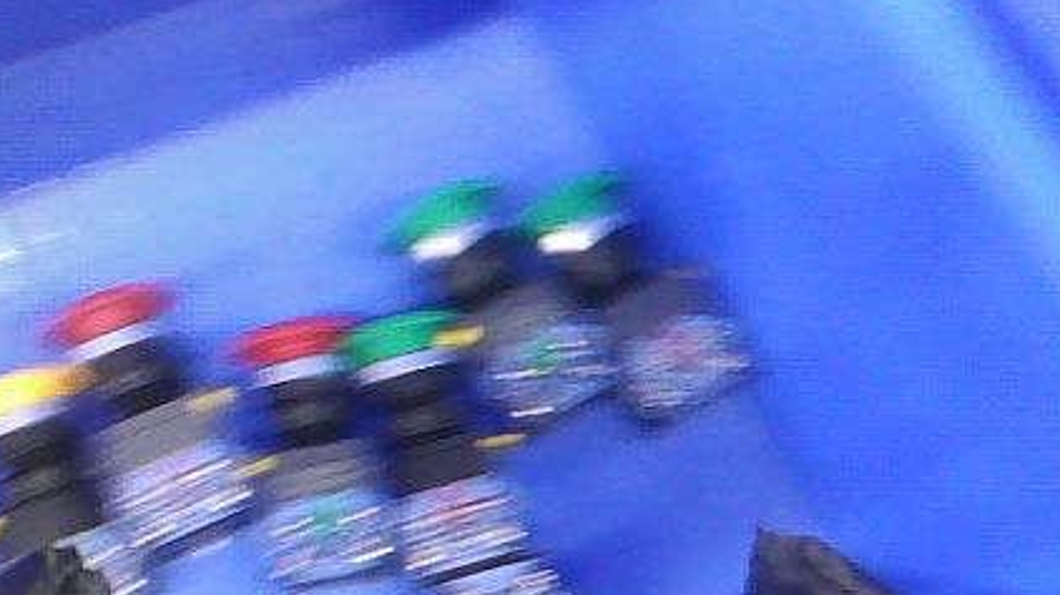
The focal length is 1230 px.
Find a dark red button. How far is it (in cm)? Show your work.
Position in the image: (124, 307)
Opposite edges: (47, 333), (171, 290)
Size in pixels = √((171 − 47)² + (333 − 290)²) = 131 px
Real size ≈ 3.8 cm
Distance from the camera = focal length × real size / size in pixels = 1230 × 3.8 / 131 = 35.7 cm
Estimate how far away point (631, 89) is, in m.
0.376
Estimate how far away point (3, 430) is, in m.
0.348
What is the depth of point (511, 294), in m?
0.367
